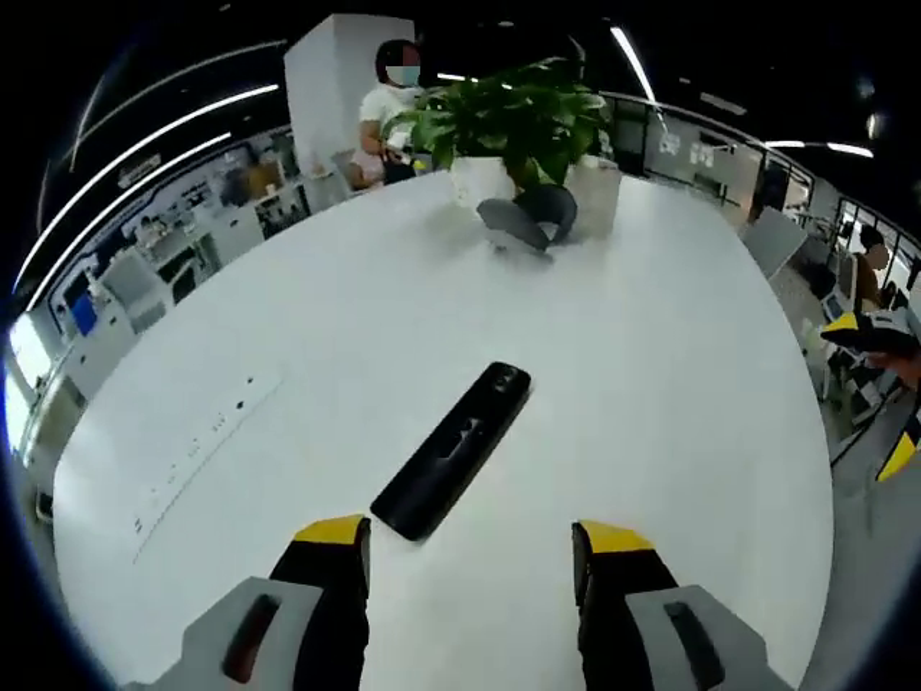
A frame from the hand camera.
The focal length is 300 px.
### Which is nearer in depth, the potted plant at pixel (510, 130) or the long black plastic remote control at pixel (420, 495)?
The long black plastic remote control.

### Please work out how wide the long black plastic remote control at pixel (420, 495) is.
Around 1.6 inches.

